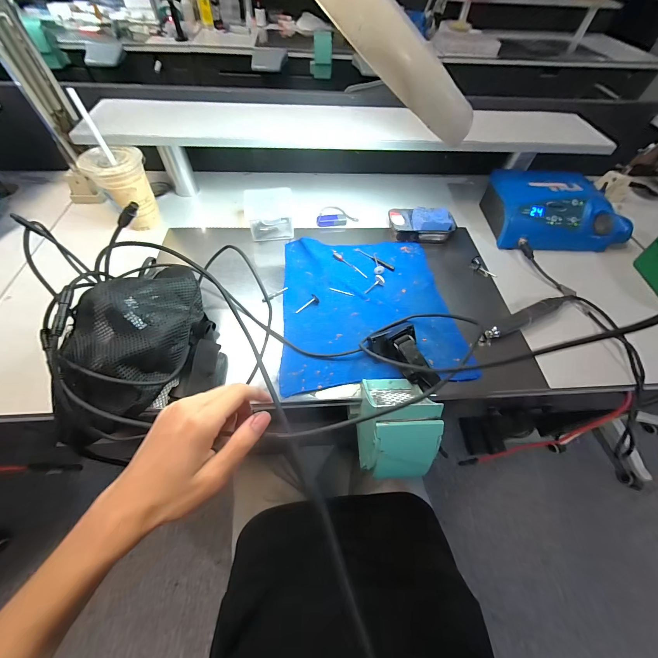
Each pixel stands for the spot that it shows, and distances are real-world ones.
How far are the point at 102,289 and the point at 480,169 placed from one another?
0.802m

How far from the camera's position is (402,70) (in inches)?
8.18

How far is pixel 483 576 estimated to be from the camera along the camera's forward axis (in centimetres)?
94.0

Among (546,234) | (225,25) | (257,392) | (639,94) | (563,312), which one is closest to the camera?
(257,392)

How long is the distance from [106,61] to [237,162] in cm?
117.8

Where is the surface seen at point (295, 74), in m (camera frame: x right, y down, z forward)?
(-0.162, -1.245, 1.366)

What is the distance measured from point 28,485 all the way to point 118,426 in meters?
1.150

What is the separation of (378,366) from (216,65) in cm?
162.1

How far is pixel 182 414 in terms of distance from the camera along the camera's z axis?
9.39 inches

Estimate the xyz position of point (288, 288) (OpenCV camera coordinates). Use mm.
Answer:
(-69, -68, 472)

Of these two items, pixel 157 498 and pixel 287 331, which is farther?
pixel 287 331

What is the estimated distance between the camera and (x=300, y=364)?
397 millimetres

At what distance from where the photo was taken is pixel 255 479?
52.8cm

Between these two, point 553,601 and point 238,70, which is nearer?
point 553,601

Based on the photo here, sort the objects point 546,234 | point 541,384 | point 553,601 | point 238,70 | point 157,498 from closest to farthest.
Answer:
point 157,498 → point 541,384 → point 546,234 → point 553,601 → point 238,70

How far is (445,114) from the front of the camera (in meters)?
0.243

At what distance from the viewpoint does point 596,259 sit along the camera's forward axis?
551mm

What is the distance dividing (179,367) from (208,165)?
18.60 inches

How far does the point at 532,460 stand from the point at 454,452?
31.1 cm

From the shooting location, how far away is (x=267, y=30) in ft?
4.788

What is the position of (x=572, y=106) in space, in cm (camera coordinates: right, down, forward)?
(49.9, -45.5, 57.1)

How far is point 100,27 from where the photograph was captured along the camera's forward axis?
1262 mm

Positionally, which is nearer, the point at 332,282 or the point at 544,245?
the point at 332,282
